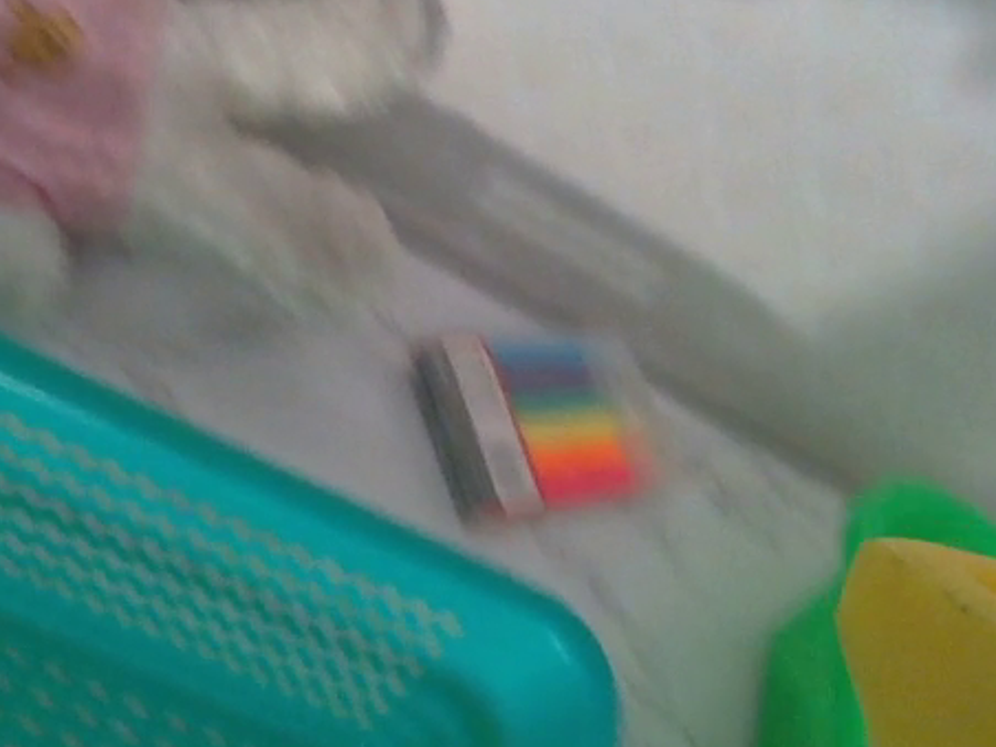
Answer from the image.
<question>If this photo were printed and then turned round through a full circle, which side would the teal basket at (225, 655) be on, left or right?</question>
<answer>Left</answer>
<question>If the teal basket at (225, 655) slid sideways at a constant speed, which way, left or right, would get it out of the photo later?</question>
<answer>Right</answer>
